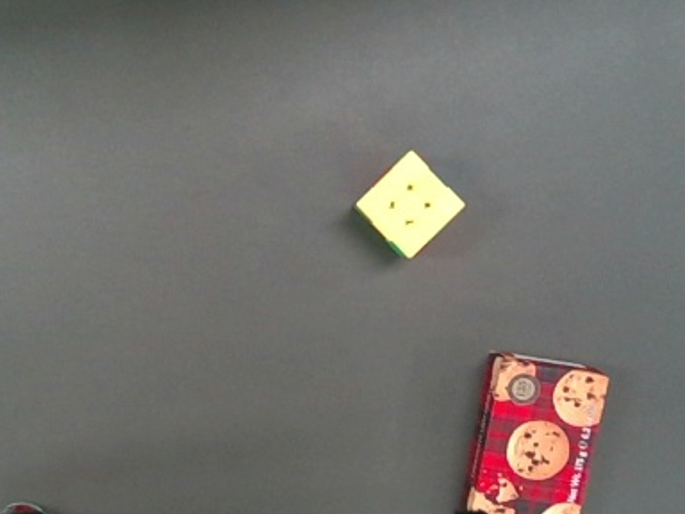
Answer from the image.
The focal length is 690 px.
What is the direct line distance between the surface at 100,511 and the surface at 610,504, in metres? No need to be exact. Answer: About 0.43 metres.
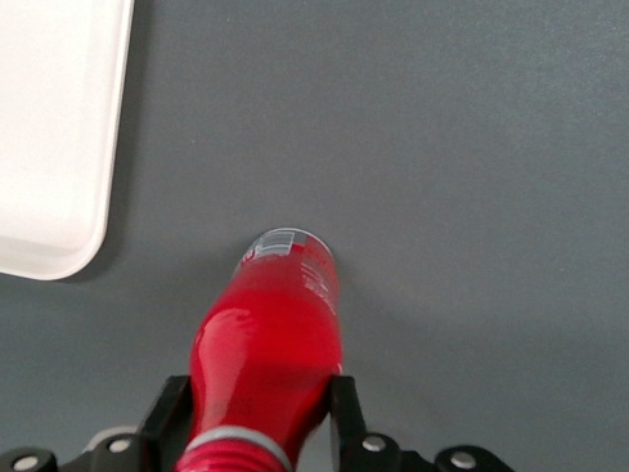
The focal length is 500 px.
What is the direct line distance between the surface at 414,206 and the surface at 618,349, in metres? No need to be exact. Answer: About 0.14 metres.
